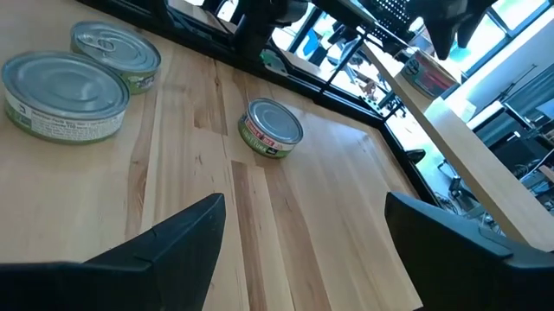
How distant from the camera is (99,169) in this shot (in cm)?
23.5

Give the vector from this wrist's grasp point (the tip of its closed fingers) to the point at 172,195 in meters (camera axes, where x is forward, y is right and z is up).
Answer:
(0.148, -0.112, -0.018)

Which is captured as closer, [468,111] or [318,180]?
[318,180]

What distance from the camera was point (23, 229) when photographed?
0.181 metres

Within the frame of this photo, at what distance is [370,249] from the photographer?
1.184 feet

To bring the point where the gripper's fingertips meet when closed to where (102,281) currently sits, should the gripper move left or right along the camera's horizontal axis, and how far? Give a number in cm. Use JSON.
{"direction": "left", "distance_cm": 3.9}

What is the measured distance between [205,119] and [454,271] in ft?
1.068

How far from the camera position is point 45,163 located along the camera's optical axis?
0.214 m

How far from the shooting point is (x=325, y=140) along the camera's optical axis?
1.614 feet

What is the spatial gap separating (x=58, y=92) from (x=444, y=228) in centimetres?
28.2

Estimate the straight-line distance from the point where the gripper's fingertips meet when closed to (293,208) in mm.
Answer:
228

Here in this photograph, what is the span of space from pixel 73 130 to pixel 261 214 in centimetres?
18.6

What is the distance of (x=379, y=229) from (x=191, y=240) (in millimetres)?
373

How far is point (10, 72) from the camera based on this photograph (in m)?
0.214

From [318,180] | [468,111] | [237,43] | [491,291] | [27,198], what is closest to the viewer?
[491,291]

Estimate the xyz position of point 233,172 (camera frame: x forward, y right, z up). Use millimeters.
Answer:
(320, -57, -19)

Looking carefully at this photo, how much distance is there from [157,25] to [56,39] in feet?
0.471

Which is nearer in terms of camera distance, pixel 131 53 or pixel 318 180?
pixel 131 53

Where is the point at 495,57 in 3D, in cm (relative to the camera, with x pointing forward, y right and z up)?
(391.6, 299.0, 138.4)

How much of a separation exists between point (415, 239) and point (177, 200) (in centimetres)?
21.9

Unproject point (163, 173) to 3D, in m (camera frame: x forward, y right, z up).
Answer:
(0.268, -0.114, -0.017)

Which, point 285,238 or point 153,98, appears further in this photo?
point 153,98

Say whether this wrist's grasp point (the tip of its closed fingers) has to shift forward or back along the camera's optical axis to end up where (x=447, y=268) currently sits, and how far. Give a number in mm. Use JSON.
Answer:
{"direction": "back", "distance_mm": 36}

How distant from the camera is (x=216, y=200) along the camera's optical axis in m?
0.096

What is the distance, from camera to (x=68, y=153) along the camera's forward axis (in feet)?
0.756

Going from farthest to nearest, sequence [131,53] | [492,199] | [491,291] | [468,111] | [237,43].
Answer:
1. [468,111]
2. [237,43]
3. [131,53]
4. [492,199]
5. [491,291]

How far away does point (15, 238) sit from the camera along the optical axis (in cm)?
17.5
